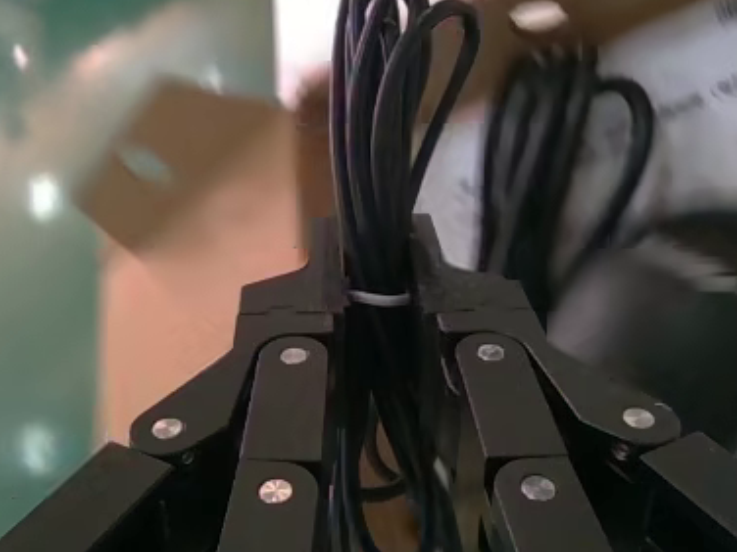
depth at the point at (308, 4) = 42 cm
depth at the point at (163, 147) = 37 cm
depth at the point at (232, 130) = 36 cm
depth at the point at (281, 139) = 35 cm
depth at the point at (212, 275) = 38 cm
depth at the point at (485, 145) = 33 cm
